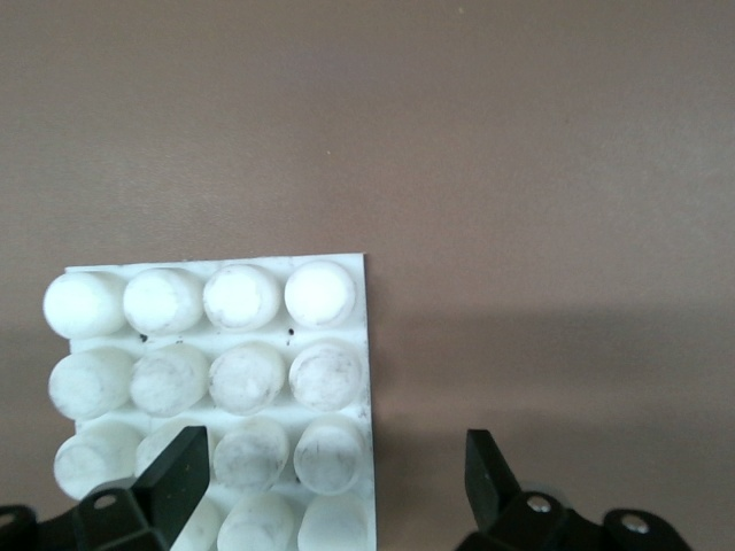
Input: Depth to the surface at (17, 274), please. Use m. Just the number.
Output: 0.195
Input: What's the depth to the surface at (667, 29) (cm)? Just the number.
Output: 18.2
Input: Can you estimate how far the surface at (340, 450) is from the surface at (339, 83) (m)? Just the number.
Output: 0.150
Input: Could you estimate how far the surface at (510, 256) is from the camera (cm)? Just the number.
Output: 18.6
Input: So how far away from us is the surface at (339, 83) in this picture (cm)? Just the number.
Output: 18.8
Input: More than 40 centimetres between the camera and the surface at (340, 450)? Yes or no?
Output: No
